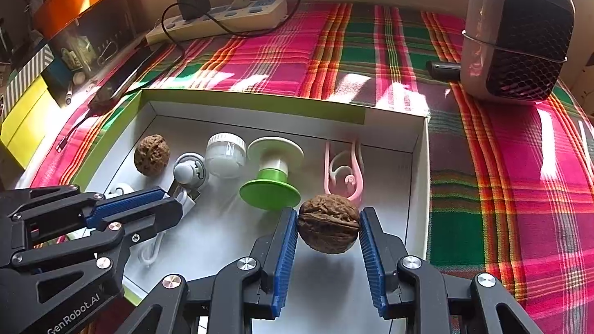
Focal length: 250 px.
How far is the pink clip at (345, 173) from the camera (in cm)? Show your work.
Real span ≈ 2.1 cm
Opposite edges: (324, 173), (362, 174)
Span in pixels = √((362 − 324)² + (174 − 173)²) = 38 px
Distance = focal length × real span / span in pixels = 250 × 2.1 / 38 = 13.8 cm
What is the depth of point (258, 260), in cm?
8.0
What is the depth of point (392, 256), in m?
0.084
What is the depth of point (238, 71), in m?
0.247
